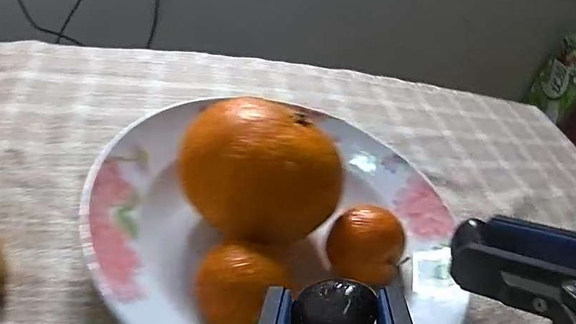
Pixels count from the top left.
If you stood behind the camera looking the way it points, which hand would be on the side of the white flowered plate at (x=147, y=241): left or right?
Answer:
left
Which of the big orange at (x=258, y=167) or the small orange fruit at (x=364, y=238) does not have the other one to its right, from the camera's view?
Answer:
the small orange fruit
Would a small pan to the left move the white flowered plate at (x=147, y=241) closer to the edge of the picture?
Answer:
no
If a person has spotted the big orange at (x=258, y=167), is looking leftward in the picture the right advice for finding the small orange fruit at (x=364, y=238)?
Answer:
no
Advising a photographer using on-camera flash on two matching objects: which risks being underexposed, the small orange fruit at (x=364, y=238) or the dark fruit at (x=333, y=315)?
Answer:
the small orange fruit
